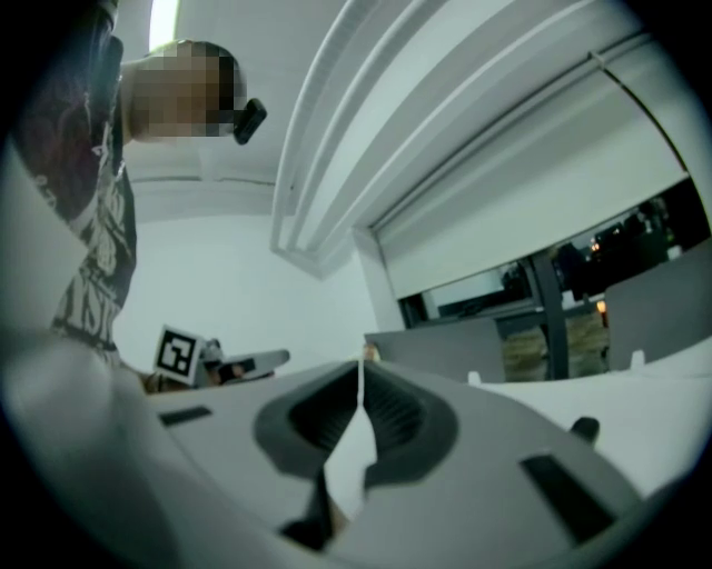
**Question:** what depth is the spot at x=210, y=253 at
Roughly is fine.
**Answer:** The spot at x=210, y=253 sits about 1318mm away.

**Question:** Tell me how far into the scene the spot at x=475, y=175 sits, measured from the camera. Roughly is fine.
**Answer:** It's about 643mm away.

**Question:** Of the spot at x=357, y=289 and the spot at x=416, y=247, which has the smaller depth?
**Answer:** I'd say the spot at x=416, y=247.

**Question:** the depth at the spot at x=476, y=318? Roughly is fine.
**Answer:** Somewhere near 804mm.

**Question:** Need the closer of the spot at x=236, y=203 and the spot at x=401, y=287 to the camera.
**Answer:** Should be the spot at x=401, y=287.

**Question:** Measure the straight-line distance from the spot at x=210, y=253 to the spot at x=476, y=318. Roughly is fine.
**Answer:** Roughly 2212mm.

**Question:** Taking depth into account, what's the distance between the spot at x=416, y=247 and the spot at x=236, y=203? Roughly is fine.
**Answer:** Close to 2058mm.

